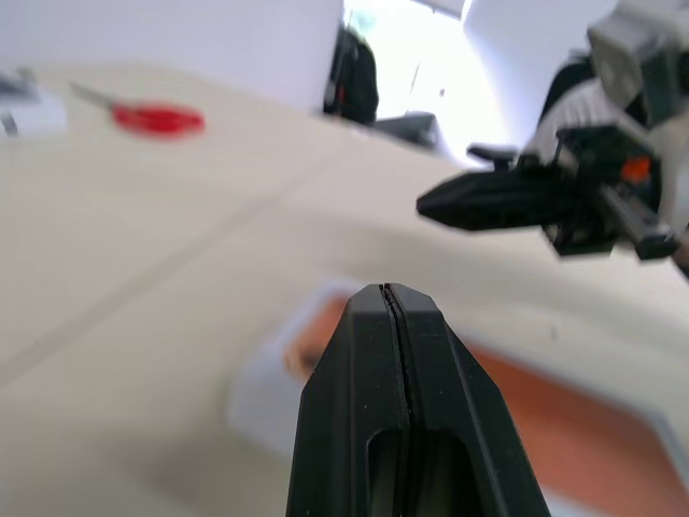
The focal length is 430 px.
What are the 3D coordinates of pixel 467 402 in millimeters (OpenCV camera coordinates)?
(17, 20, 61)

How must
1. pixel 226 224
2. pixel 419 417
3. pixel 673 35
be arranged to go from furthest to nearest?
pixel 226 224 → pixel 673 35 → pixel 419 417

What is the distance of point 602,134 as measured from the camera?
0.660ft

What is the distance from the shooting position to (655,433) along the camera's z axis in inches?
8.98

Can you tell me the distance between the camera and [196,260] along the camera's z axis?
0.884 ft

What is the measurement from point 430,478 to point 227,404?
0.138m

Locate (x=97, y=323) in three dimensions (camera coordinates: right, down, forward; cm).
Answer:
(-12.1, 3.0, 20.5)

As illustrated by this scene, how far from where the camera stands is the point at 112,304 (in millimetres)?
219

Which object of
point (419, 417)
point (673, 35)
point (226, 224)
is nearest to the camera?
point (419, 417)

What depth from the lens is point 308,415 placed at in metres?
0.063

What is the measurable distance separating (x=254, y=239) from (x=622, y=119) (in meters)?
0.232

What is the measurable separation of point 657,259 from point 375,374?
159 millimetres

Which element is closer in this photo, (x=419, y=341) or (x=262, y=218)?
(x=419, y=341)

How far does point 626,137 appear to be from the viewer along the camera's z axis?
196 millimetres

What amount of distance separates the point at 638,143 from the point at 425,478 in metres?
0.198

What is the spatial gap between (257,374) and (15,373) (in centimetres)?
9.8

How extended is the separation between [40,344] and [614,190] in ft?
0.864

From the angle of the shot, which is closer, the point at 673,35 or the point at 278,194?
the point at 673,35

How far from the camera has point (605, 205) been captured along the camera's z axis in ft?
0.602

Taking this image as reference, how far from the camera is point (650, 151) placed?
189 mm

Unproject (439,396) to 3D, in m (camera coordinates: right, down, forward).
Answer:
(0.013, 0.019, 0.061)

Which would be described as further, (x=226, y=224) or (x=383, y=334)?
(x=226, y=224)

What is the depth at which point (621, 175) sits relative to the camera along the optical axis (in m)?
0.188
